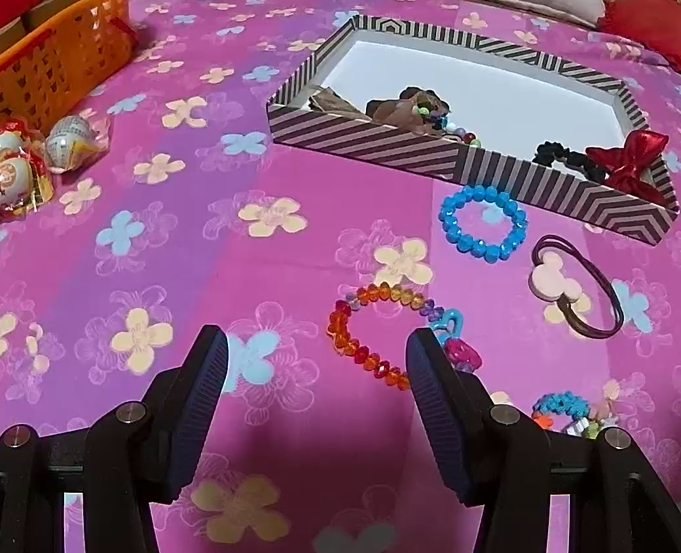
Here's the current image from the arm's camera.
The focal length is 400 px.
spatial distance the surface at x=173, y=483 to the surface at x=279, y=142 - 28 cm
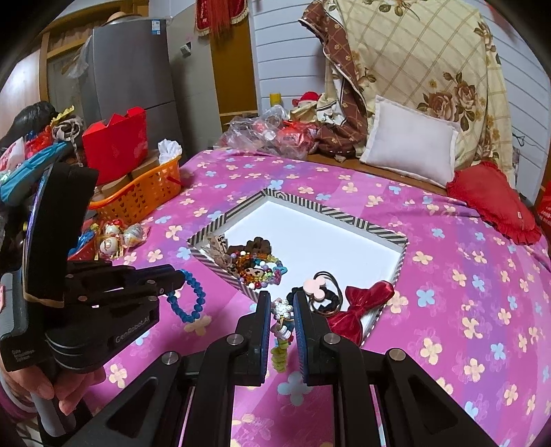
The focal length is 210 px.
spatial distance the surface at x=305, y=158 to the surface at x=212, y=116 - 99 cm
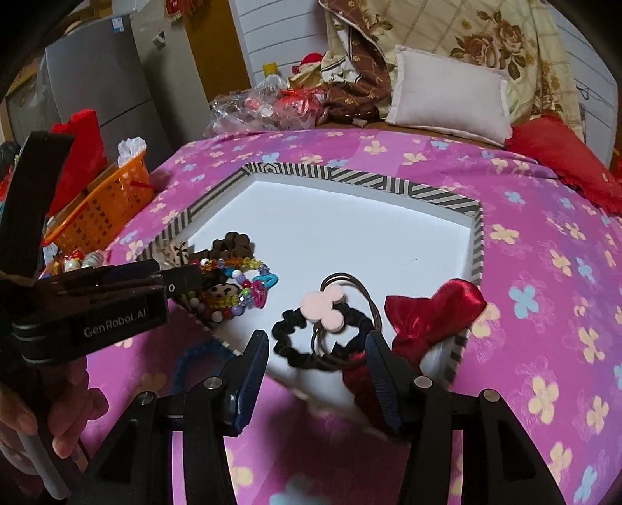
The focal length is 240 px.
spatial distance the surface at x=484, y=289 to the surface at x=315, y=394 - 17 cm
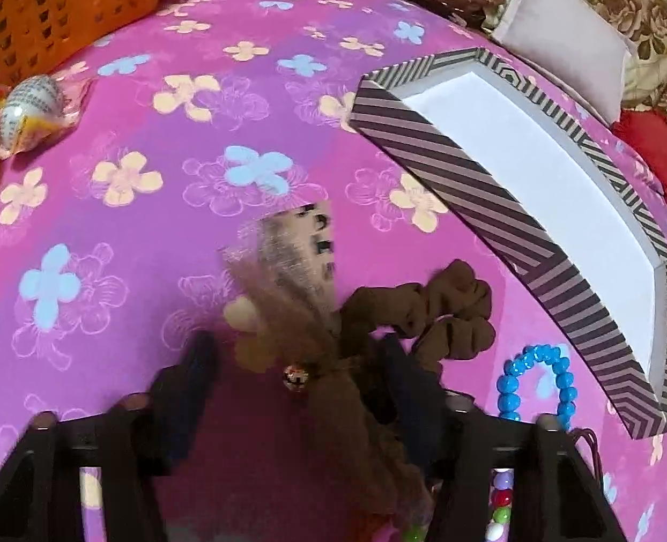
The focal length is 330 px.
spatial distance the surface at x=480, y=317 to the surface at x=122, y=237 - 17 cm
